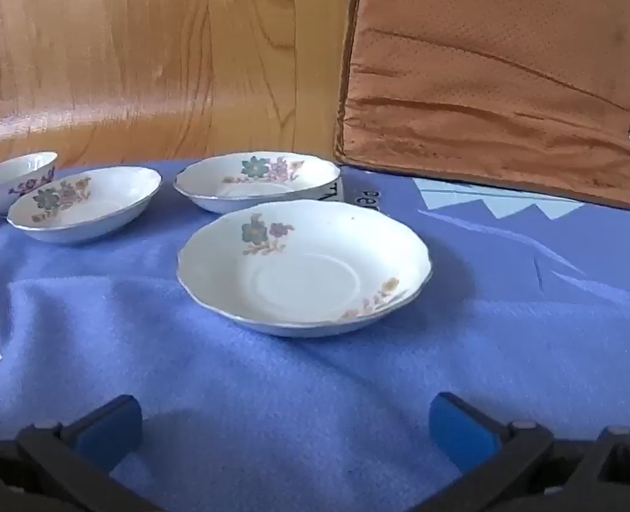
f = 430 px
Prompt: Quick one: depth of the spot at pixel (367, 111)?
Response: 16.9 in

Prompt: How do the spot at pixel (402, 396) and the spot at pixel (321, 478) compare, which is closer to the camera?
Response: the spot at pixel (321, 478)

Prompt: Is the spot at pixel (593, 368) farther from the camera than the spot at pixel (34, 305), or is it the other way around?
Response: the spot at pixel (34, 305)

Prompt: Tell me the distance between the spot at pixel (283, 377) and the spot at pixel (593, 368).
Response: 5.4 in

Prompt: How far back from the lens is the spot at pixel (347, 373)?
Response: 6.5 in

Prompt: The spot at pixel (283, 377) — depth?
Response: 6.4 in

